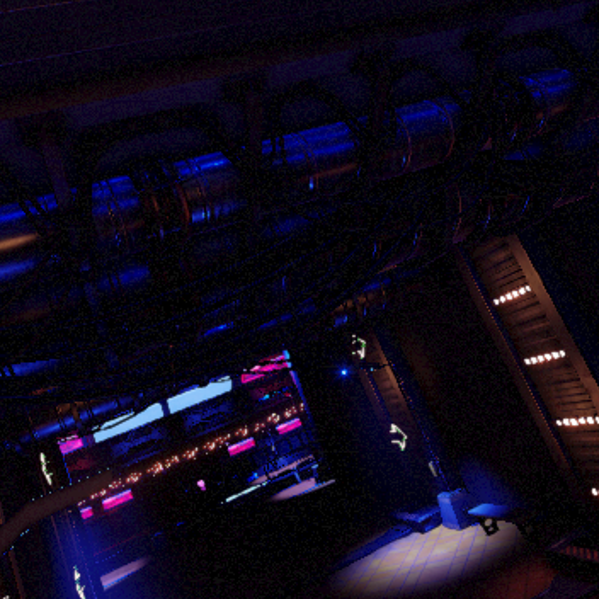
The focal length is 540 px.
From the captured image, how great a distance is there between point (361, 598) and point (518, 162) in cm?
1353

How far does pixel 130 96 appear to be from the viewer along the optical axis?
15.4 ft

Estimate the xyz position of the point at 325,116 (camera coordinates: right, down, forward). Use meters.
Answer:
(0.31, -2.35, 6.92)

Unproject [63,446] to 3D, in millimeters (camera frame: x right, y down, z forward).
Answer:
(-14839, 9153, 33222)

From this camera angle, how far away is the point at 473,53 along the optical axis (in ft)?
23.0

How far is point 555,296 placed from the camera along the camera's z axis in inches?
523

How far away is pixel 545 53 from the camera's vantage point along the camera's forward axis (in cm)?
797

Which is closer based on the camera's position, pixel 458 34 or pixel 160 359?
pixel 160 359

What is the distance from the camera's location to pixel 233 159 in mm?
5553

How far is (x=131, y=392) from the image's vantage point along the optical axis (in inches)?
224

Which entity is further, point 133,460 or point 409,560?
point 133,460

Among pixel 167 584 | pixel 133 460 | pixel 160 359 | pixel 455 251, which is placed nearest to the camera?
pixel 160 359

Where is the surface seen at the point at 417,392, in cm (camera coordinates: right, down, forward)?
(429, 341, 2111)

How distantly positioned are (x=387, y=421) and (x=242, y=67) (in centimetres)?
1944

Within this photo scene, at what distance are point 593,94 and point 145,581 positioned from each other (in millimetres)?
29520

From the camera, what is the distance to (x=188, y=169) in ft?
19.1

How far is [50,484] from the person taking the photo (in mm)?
18064

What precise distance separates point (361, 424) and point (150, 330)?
2277 cm

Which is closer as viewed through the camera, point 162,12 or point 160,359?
point 162,12

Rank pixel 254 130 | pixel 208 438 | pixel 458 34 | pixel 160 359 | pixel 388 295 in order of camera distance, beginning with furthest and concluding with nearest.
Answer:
pixel 208 438 → pixel 388 295 → pixel 458 34 → pixel 160 359 → pixel 254 130

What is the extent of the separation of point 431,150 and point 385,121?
0.74 metres

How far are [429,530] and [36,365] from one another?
56.5 feet

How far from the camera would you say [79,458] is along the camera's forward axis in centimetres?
3388
